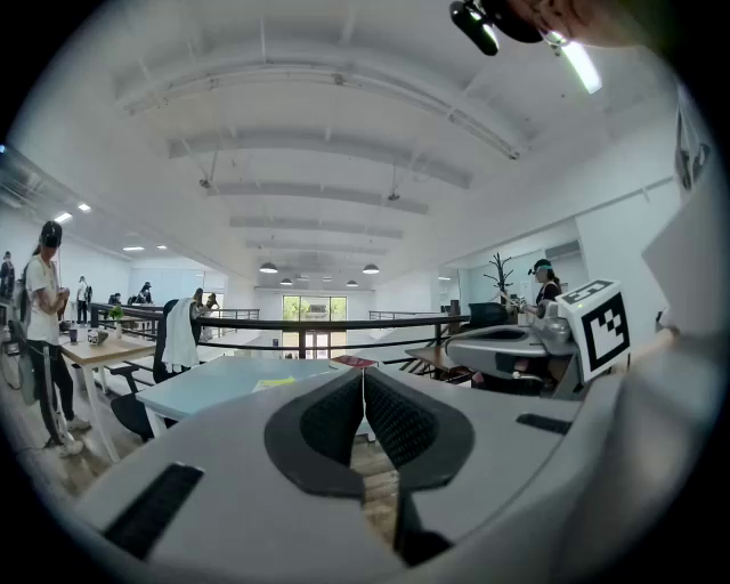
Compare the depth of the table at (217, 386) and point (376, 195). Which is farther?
point (376, 195)
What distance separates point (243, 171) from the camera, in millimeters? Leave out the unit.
2740
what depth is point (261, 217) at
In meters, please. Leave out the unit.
4.555
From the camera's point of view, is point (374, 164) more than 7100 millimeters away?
no
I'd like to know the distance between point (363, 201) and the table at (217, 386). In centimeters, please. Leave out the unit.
437.5
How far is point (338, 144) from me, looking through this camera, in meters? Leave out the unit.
2.329
